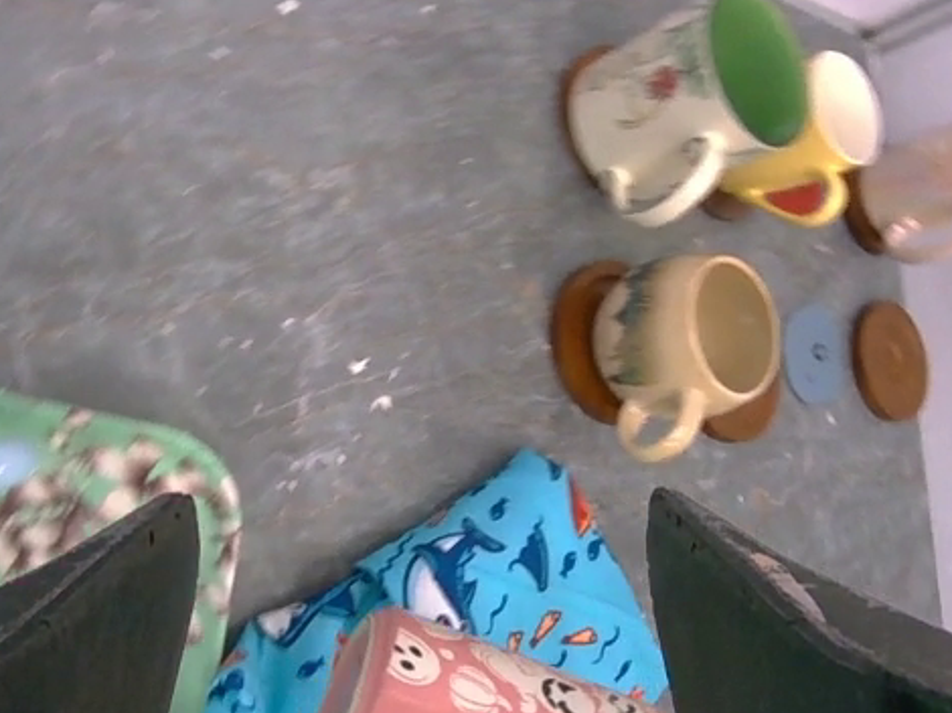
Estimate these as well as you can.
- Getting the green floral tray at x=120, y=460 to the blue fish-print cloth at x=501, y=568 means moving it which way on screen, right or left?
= right
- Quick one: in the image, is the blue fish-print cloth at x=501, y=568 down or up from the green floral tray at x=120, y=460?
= down
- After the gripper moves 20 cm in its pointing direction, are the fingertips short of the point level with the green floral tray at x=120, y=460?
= no
